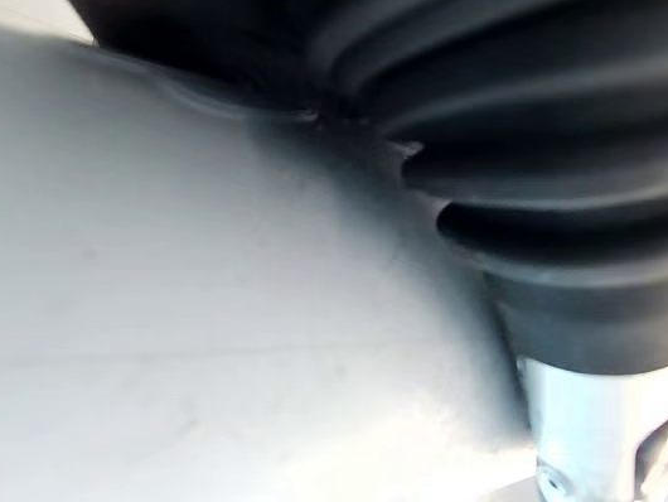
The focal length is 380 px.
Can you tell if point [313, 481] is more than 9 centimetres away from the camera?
Nope
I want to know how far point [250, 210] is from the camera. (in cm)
7.0
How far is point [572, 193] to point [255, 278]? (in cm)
6.0
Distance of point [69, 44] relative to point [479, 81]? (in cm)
7.9
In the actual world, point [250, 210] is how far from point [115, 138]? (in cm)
3.1
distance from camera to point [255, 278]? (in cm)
7.8
